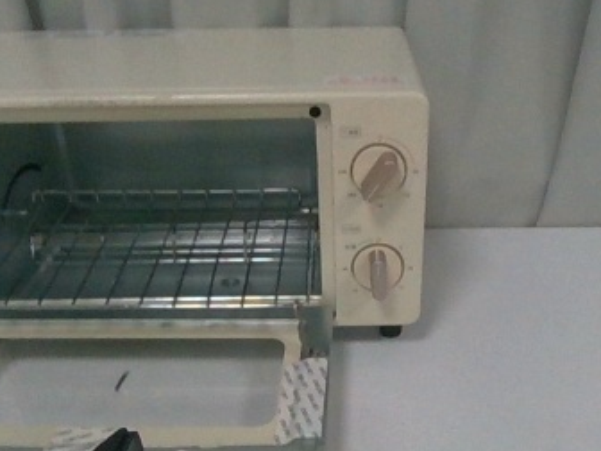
(1) Which is farther out, the spot at pixel (324,315) or the spot at pixel (426,312)?
[a] the spot at pixel (426,312)
[b] the spot at pixel (324,315)
Solution: a
(2) What's the depth to the spot at pixel (278,15)?
[a] 2025 millimeters
[b] 340 millimeters
[c] 1118 millimeters
[d] 617 millimeters
Solution: d
(3) distance camera the spot at pixel (43,217)
[a] 619 millimeters
[b] 1260 millimeters
Solution: a
(4) How much distance separates the camera from the spot at pixel (464,165)?
[a] 667 millimeters
[b] 1198 millimeters
Solution: a
